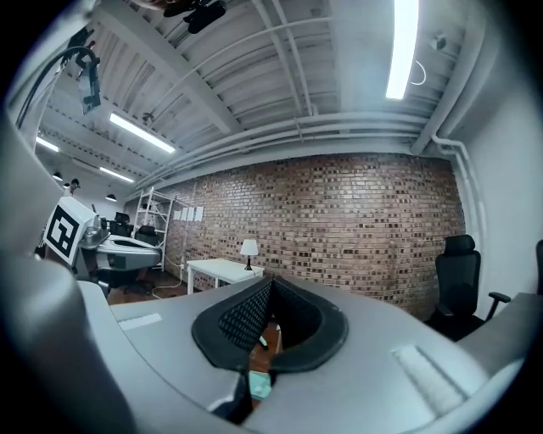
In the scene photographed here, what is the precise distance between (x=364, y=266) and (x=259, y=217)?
1.49m

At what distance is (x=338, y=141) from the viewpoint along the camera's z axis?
165.6cm

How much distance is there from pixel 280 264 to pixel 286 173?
1.29 m

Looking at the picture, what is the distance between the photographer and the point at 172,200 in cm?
280.8

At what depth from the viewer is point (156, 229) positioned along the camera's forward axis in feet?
9.23

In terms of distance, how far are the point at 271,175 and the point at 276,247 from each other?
3.510 ft

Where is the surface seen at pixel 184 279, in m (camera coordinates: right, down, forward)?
(-1.792, 1.324, 2.133)

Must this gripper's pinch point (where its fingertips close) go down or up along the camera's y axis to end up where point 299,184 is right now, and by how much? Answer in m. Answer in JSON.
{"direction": "up", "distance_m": 0.467}

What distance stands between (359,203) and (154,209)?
14.058 ft

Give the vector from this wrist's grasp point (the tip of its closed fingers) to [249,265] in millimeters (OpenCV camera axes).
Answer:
(-267, 564, 1347)

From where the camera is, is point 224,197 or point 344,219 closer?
point 344,219

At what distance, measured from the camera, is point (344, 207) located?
57.13 inches

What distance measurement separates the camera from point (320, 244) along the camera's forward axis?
146.1 centimetres

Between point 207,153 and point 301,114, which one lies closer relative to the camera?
point 301,114

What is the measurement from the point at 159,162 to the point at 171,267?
301.3 centimetres

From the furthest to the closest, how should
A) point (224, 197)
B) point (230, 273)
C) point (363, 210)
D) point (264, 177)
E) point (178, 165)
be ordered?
point (178, 165)
point (224, 197)
point (264, 177)
point (363, 210)
point (230, 273)

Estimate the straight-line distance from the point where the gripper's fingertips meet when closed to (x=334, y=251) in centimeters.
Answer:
152.3

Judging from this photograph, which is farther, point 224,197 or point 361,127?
point 224,197

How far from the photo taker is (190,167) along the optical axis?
2848 millimetres

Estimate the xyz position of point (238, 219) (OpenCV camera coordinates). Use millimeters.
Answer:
(-529, 77, 1951)

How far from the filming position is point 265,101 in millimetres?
1489

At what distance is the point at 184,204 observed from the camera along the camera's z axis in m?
2.60

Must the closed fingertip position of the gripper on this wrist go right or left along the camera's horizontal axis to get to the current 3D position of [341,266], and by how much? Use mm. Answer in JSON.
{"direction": "right", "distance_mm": 799}

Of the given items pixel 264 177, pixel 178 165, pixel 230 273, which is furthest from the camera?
pixel 178 165

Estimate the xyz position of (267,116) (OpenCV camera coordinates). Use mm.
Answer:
(-83, -1565, 1758)

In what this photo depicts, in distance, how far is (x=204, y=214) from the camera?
226.7cm

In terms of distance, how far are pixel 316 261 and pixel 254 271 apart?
74.2 centimetres
